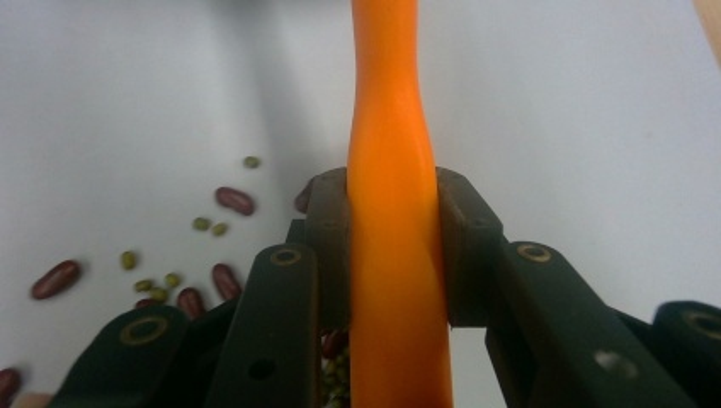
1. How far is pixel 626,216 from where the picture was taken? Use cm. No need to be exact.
18
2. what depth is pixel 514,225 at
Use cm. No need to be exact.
16
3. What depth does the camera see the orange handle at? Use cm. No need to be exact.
8
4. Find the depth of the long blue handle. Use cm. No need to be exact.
no long blue handle visible
